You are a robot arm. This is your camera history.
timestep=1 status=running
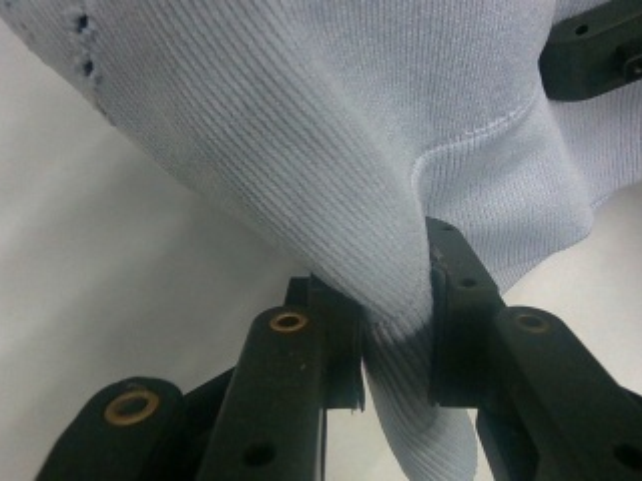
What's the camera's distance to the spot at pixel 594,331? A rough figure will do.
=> 197 mm
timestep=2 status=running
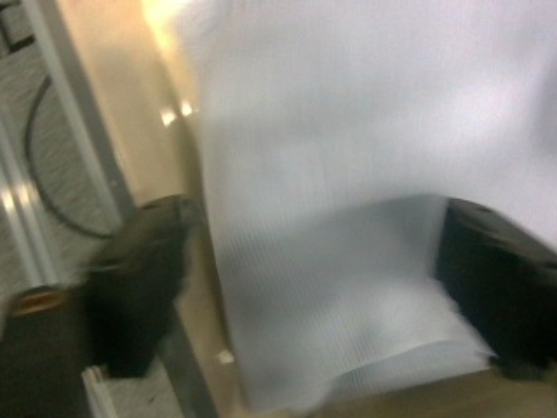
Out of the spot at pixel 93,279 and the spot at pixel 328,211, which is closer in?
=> the spot at pixel 93,279
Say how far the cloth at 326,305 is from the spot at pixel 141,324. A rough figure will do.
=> 85 mm
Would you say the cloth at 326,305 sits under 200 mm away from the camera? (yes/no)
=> yes
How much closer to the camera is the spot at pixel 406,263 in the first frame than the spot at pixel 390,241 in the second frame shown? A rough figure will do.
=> 69 mm
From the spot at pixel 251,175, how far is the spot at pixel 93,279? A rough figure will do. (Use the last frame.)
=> 75 mm
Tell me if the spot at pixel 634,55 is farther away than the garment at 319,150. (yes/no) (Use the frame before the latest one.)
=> yes
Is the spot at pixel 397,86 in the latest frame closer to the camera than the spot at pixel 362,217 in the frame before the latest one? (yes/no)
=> no
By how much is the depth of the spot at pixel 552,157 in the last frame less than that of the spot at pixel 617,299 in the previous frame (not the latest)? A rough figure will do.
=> 59 mm
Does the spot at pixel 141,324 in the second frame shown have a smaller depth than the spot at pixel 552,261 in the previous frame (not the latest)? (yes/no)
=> yes
